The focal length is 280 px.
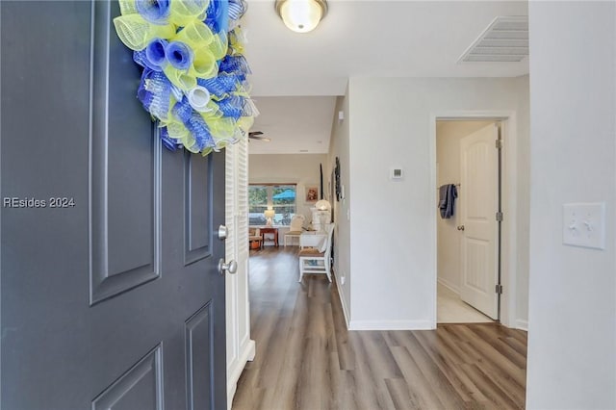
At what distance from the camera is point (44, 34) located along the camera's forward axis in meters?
0.43

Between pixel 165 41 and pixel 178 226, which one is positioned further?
pixel 178 226

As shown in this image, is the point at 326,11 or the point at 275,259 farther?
the point at 275,259

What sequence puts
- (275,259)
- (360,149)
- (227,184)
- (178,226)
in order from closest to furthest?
(178,226)
(227,184)
(360,149)
(275,259)

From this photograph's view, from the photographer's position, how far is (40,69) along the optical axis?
1.39 ft

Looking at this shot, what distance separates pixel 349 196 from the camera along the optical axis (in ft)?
9.20

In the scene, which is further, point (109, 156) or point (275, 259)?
point (275, 259)

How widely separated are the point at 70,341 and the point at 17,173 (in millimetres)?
282

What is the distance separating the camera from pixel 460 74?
8.83ft

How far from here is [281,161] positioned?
28.9ft

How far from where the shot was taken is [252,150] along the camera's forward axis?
7812 millimetres

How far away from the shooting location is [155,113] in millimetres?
633

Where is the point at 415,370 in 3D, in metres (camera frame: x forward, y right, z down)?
(2.03, 0.78, 1.19)

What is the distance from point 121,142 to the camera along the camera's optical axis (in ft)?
1.94

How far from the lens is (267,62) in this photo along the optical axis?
2.42 meters

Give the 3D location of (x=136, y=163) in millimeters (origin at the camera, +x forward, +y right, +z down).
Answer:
(643, -393, -96)

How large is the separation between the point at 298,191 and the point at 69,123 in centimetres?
833

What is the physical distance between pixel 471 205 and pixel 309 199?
5.76 meters

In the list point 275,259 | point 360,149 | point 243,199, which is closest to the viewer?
point 243,199

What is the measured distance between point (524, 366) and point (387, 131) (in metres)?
2.18

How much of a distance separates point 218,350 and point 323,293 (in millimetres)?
2911

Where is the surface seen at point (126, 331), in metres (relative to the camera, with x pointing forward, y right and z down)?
(0.61, -0.39, 0.27)

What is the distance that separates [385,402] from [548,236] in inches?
54.7
